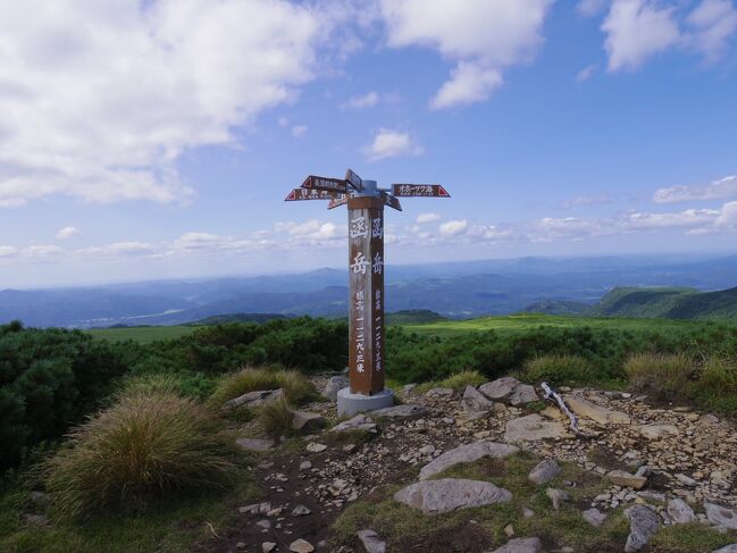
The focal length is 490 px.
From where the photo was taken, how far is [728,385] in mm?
6529

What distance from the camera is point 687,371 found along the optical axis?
7.12 meters

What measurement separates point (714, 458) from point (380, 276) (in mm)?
4713

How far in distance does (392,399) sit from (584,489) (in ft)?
12.4

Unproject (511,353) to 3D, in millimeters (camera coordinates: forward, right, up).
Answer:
(9184, 2696, -1458)

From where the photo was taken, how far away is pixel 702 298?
78.8m

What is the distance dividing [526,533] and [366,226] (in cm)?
483

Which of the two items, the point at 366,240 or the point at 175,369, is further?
the point at 175,369

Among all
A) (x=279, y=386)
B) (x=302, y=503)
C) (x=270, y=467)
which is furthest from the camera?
(x=279, y=386)

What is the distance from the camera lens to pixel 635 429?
5.78 m

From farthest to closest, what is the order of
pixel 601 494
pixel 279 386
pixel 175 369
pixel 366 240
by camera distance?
pixel 175 369 → pixel 279 386 → pixel 366 240 → pixel 601 494

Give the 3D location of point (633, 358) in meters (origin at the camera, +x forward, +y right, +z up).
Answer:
(8.04, 4.37, -1.35)

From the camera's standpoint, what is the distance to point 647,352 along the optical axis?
8.23 m

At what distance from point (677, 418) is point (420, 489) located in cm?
367

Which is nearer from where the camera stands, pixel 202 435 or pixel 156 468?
pixel 156 468

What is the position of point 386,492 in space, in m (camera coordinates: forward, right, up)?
(4.87, 0.18, -2.16)

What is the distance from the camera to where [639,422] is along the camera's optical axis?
6.02m

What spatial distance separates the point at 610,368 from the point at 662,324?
11.8 m

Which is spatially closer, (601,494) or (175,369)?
(601,494)

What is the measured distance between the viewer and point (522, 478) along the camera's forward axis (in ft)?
15.3

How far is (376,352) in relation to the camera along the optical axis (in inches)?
303

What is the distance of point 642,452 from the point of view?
16.9 feet

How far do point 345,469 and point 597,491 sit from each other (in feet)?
8.93
